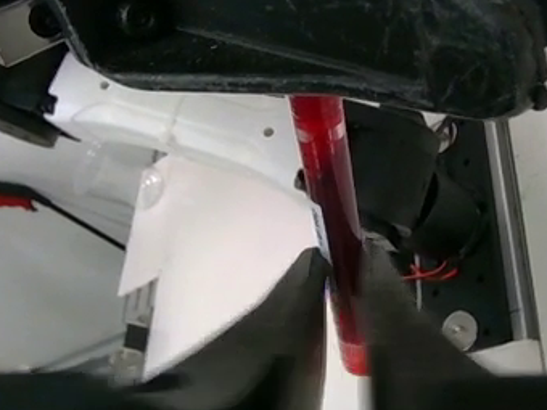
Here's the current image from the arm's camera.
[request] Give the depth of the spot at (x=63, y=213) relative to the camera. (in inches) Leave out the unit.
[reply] 44.4
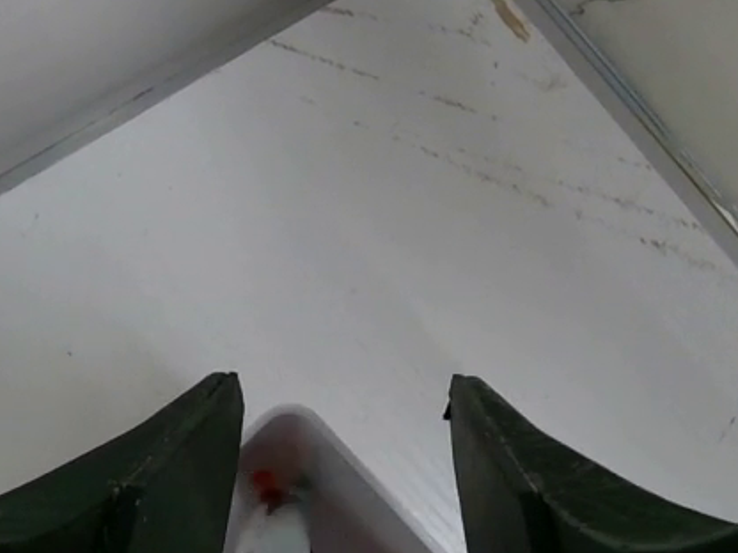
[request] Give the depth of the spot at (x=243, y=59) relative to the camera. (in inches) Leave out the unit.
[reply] 13.6
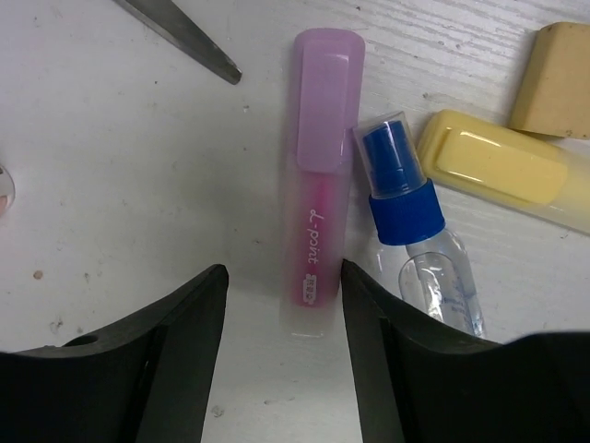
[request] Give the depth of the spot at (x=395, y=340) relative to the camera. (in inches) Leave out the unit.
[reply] 2.9
